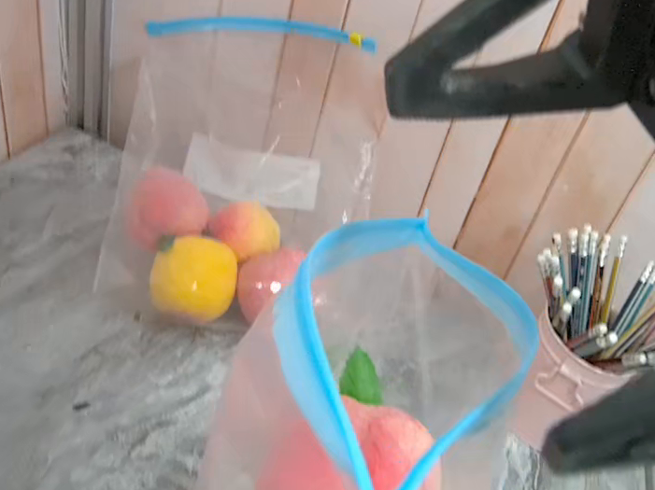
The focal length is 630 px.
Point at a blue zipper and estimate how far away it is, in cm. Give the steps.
Position in the image: (234, 21)
Edges: (147, 23), (371, 39)
Apparent size = sqrt((371 - 147)**2 + (39 - 23)**2) = 225 px
Physical size ~ 23.0 cm
Depth = focal length * physical size / apparent size = 630 * 23.0 / 225 = 64.4 cm
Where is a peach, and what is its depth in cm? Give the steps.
Position in the image: (165, 207)
Edges: (149, 169), (174, 236)
Apparent size = sqrt((174 - 149)**2 + (236 - 169)**2) = 72 px
Physical size ~ 5.9 cm
Depth = focal length * physical size / apparent size = 630 * 5.9 / 72 = 51.6 cm
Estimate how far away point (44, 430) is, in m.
0.454
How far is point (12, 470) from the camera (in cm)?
42.8
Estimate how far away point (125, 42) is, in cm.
65.1
